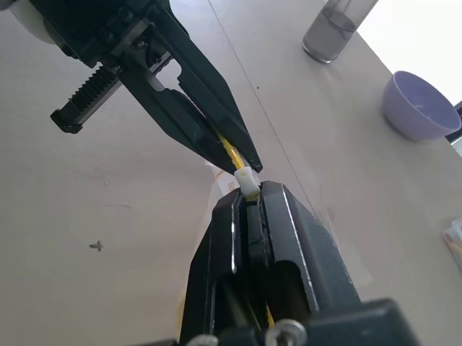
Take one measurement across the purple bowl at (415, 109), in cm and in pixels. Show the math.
Actual size ≈ 12.2 cm
Endpoints: (387, 84), (445, 135)
Apparent size = √((445 - 387)² + (135 - 84)²) = 77 px
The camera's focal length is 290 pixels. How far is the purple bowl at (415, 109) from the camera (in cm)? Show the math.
Distance from the camera = focal length · actual size / apparent size = 290 · 12.2 / 77 = 45.9 cm
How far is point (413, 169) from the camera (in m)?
0.466
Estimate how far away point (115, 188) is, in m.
0.232
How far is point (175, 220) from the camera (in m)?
0.248
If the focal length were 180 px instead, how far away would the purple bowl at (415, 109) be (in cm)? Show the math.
Distance from the camera = focal length · actual size / apparent size = 180 · 12.2 / 77 = 28.5 cm
